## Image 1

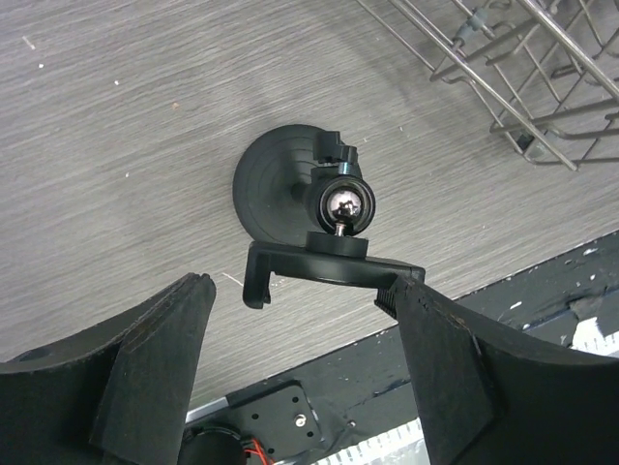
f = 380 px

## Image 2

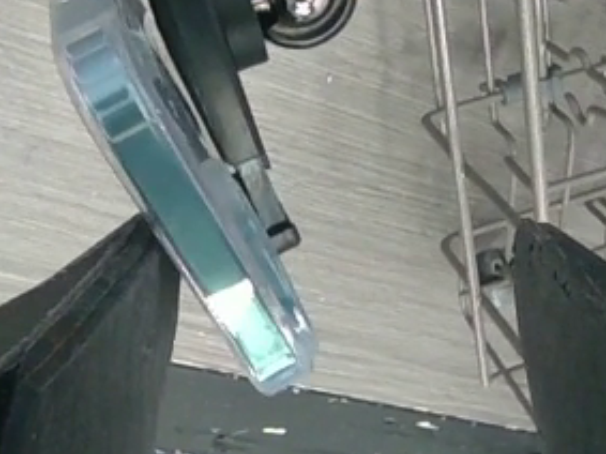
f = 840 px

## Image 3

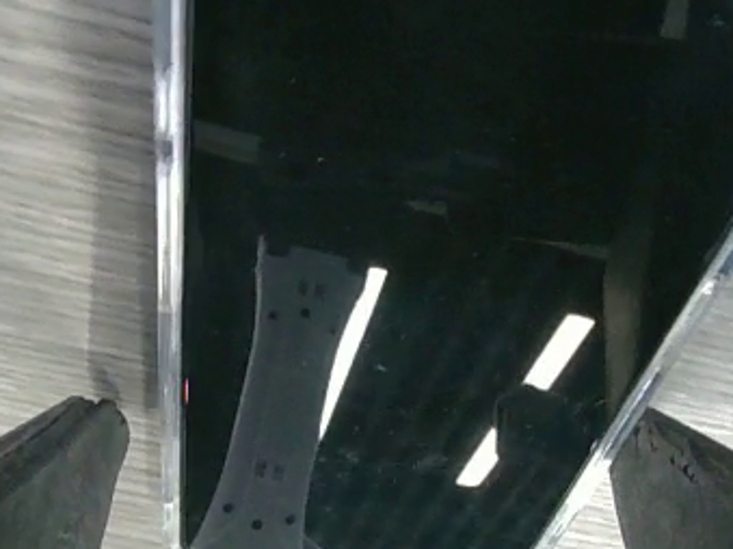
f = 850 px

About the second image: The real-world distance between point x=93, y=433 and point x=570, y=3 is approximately 35.4 centimeters.
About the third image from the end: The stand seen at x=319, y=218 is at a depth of 16.0 centimeters.
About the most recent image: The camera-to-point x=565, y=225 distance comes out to 11.1 centimeters.
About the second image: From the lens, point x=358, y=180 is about 42.4 centimeters away.
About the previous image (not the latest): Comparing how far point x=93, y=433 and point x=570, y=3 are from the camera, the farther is point x=570, y=3.
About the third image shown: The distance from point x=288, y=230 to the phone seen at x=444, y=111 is 2.7 centimeters.
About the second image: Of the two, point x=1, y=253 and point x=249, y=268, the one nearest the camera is point x=249, y=268.
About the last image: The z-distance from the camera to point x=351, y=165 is 10.7 centimeters.
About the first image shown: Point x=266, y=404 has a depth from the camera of 35.8 centimeters.
